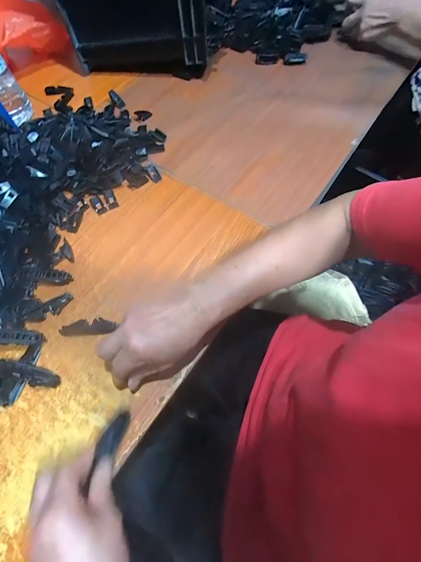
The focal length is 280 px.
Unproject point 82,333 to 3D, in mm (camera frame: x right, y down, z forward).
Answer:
(-179, 70, 363)

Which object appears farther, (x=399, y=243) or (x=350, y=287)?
(x=350, y=287)

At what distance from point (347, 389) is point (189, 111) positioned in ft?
1.802

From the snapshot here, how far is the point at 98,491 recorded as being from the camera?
0.926ft

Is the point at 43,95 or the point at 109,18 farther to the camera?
the point at 43,95

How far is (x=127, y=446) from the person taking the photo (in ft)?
1.079

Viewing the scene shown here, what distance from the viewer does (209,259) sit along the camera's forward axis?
1.374ft

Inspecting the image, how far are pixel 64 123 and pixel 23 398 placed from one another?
1.523 feet

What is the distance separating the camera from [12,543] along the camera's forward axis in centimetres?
28.9

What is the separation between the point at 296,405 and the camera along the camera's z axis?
342mm

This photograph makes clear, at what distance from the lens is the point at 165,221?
17.25 inches

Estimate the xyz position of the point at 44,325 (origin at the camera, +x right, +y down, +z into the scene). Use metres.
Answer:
(-0.245, 0.063, 0.374)

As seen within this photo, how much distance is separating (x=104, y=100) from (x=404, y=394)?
27.00 inches

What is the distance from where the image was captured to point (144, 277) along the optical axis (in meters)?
0.396

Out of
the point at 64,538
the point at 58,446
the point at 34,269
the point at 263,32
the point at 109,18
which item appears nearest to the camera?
the point at 64,538

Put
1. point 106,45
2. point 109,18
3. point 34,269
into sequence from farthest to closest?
point 106,45
point 109,18
point 34,269

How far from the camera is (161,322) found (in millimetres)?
295

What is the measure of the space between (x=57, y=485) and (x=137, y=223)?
33.9cm

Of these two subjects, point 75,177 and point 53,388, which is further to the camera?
point 75,177

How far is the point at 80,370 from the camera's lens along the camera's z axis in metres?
0.352

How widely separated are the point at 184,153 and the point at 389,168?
660mm

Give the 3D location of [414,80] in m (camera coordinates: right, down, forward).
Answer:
(0.524, -0.536, 0.777)

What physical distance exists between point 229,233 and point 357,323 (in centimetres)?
35.1
